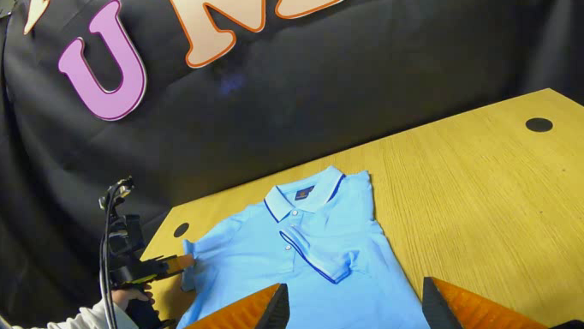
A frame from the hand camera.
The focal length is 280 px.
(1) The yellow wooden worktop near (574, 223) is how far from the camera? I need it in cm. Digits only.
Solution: 18.0
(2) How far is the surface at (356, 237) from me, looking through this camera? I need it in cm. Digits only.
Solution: 35.0
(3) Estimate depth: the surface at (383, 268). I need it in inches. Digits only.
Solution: 11.0
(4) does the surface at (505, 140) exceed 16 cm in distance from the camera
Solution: Yep
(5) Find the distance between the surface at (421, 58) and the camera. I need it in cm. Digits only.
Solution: 47.2
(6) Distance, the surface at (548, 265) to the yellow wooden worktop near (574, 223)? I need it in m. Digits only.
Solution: 0.076
